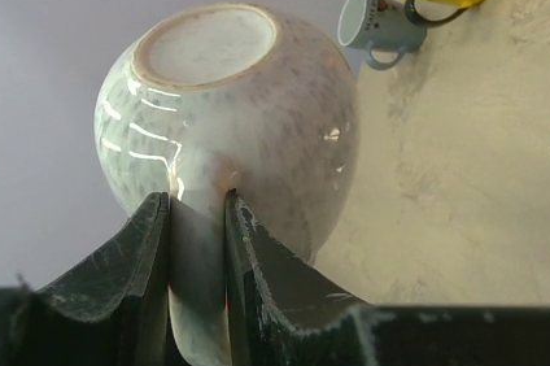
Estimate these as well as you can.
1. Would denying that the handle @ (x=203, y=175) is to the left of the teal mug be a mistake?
Yes
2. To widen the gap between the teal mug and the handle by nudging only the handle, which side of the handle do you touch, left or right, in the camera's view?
Right
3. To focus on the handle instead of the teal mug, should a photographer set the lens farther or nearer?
Nearer
